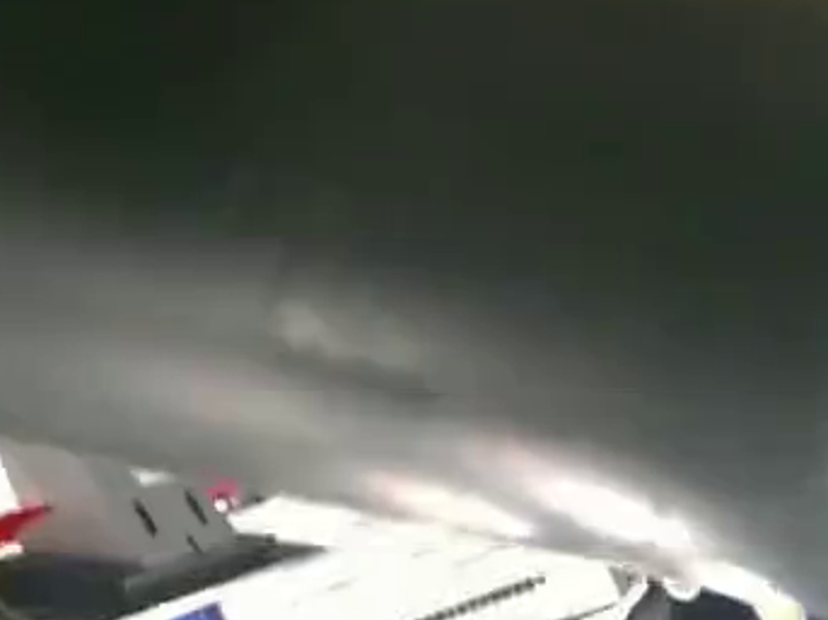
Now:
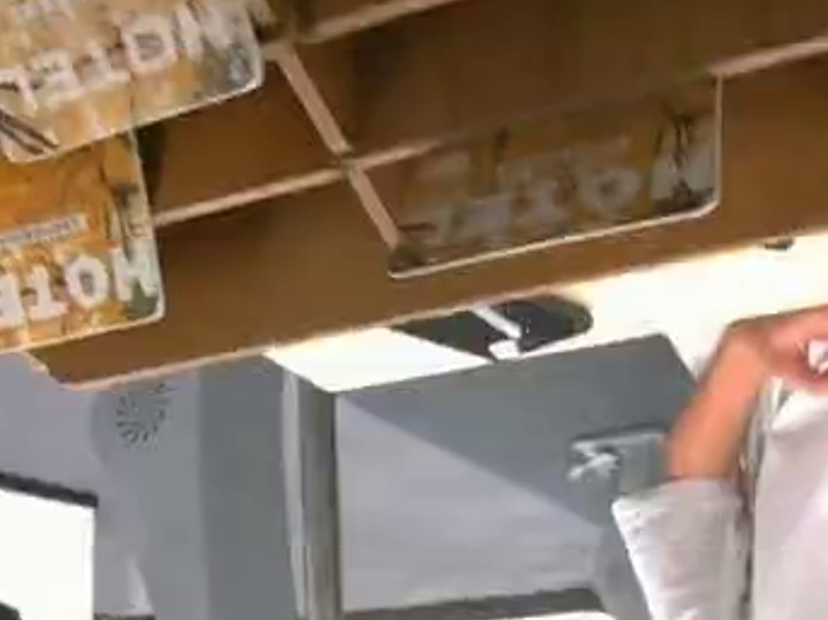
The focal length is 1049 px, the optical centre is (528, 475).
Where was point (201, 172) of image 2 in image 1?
out of view
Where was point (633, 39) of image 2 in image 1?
out of view
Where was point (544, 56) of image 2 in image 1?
out of view
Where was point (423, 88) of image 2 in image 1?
out of view
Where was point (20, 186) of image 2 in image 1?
out of view
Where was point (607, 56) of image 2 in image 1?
out of view
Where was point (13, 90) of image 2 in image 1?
out of view
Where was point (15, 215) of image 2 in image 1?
out of view
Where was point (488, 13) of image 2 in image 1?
out of view
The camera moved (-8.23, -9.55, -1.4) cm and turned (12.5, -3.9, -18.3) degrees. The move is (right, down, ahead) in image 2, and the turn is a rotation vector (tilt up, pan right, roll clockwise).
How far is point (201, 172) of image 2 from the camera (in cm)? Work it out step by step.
In image 1: out of view, so can't triangulate
Estimated depth: about 18.3 cm
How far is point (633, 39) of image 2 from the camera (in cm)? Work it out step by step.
In image 1: out of view, so can't triangulate
Estimated depth: about 15.9 cm
